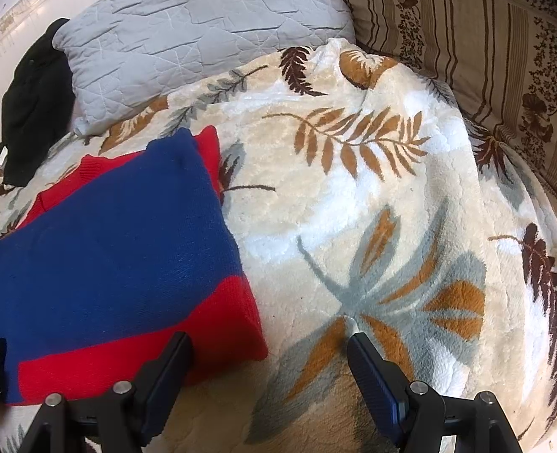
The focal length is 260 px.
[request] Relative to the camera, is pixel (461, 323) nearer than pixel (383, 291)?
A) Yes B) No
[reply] A
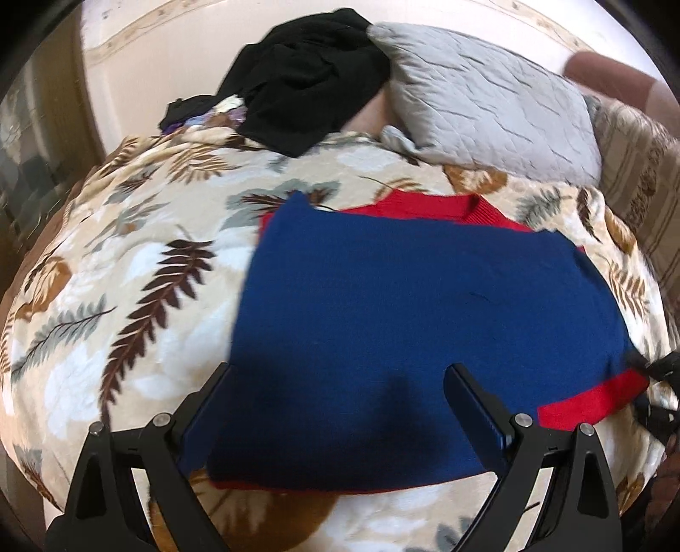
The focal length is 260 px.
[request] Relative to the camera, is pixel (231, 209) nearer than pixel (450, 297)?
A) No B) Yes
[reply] A
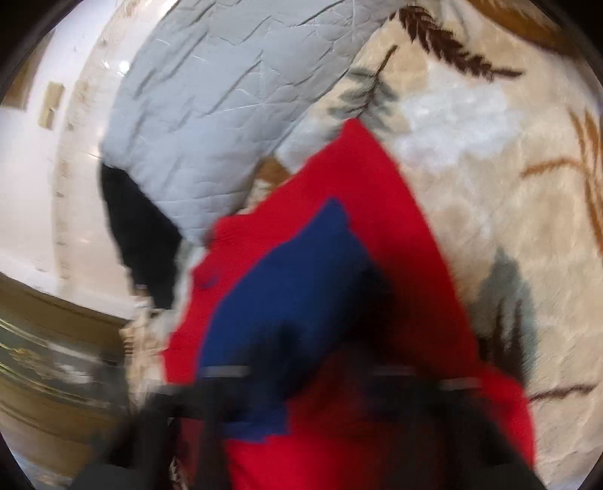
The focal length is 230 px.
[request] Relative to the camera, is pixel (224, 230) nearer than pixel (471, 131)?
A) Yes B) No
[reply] B
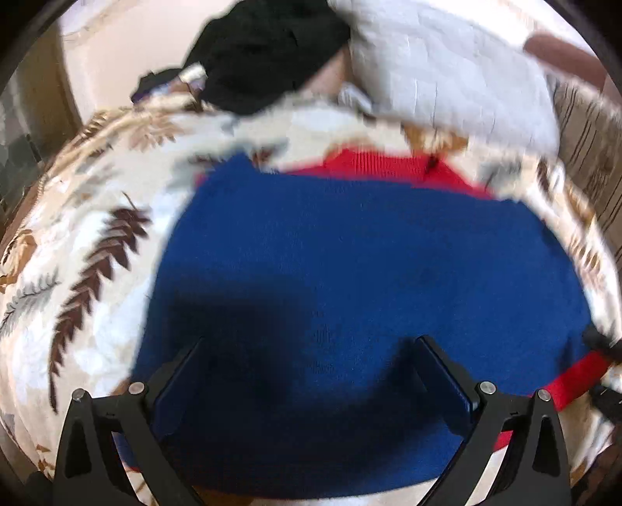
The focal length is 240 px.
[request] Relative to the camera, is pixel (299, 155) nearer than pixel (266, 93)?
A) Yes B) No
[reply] A
